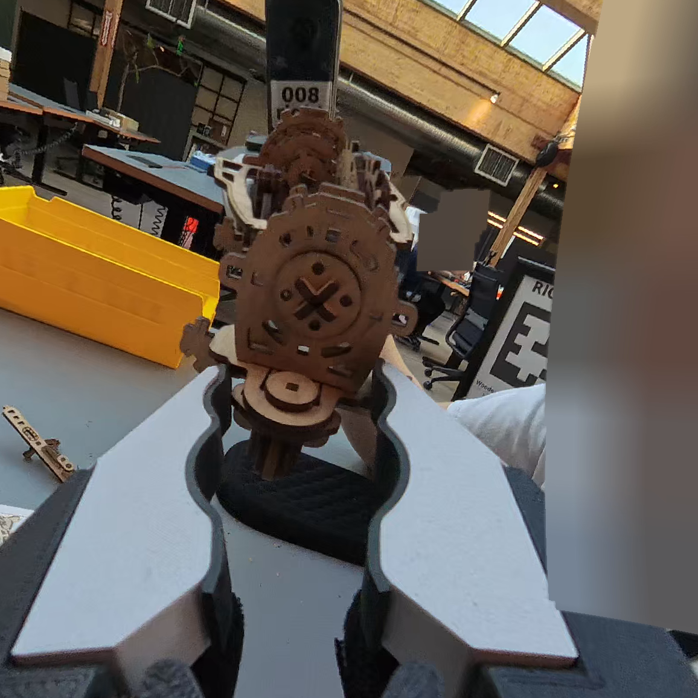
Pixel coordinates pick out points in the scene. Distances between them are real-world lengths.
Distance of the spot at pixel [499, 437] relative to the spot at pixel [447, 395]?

It comes to 141.1 inches.

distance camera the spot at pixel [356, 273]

That's 5.1 inches.

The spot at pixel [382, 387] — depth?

Roughly 4.8 inches from the viewpoint.

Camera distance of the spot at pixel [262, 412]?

It's roughly 5.0 inches from the lens.

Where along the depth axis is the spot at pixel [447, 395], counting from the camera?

About 156.3 inches from the camera.

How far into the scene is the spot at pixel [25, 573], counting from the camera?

I'd say 2.5 inches.

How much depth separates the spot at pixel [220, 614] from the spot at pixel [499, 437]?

15.2 inches farther.

